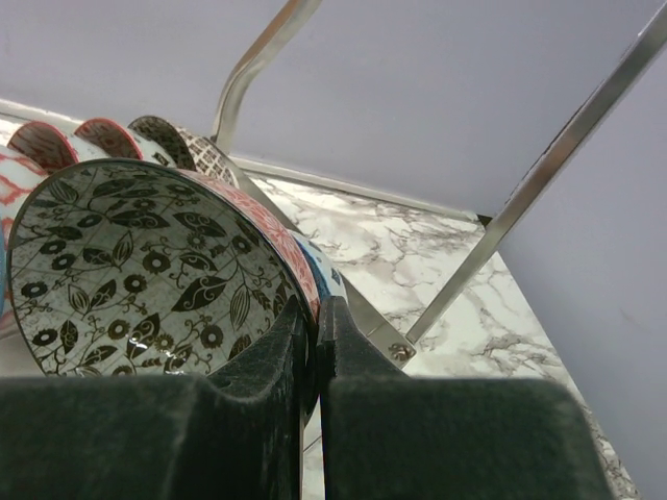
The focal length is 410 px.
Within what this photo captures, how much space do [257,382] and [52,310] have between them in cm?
12.8

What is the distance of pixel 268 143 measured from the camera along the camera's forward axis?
0.534 meters

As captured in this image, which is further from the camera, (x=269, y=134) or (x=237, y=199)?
(x=269, y=134)

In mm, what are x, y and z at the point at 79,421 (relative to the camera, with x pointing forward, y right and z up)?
(32, -20, -13)

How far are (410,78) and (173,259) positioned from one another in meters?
0.425

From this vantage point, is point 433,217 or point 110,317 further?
point 433,217

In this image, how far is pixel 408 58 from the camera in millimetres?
485

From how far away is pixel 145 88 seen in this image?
46.2cm

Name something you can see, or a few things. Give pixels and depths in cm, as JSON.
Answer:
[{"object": "leaf bowl", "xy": [137, 271], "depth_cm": 17.3}]

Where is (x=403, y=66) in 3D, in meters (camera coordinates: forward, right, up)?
(0.490, 0.082, 0.223)

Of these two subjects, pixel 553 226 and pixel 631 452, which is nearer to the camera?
pixel 631 452

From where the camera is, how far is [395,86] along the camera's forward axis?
50.8 cm

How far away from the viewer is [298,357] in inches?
3.69

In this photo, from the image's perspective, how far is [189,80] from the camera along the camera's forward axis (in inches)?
18.29

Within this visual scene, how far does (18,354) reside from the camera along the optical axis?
271 mm

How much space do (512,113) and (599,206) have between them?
0.168m

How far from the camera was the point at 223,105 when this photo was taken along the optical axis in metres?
0.371

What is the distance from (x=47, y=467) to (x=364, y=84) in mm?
521
